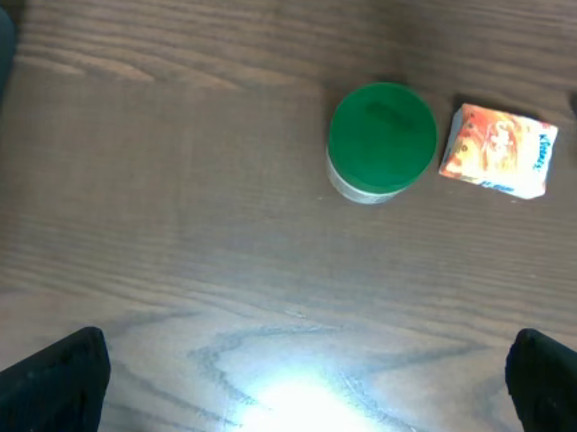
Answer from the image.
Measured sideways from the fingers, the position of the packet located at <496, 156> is fourteen centimetres right.
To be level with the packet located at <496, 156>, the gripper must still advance twenty-two centimetres.
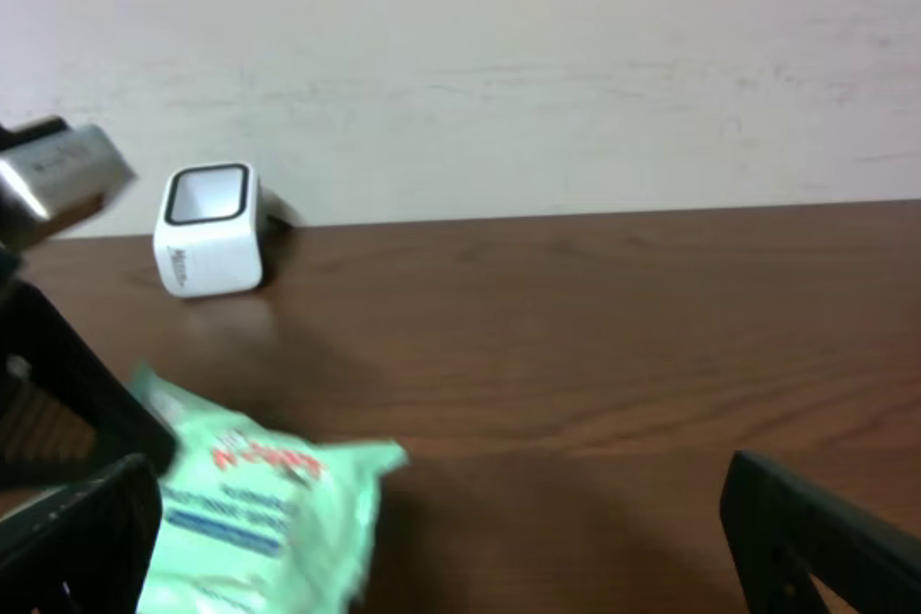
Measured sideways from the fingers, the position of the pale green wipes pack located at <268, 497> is six centimetres left.
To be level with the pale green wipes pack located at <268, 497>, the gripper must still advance eight centimetres.
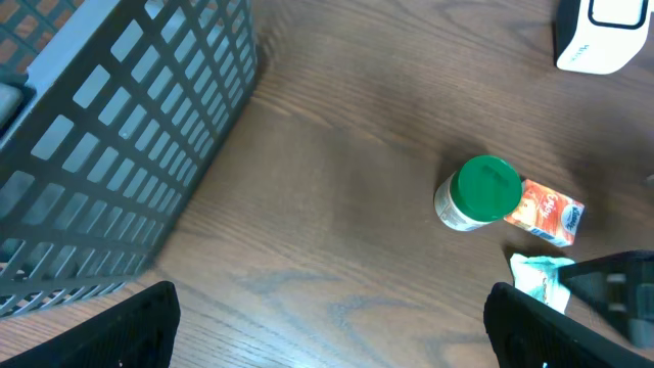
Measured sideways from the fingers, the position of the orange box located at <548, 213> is twenty-five centimetres right.
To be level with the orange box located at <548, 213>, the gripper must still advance twenty-five centimetres.
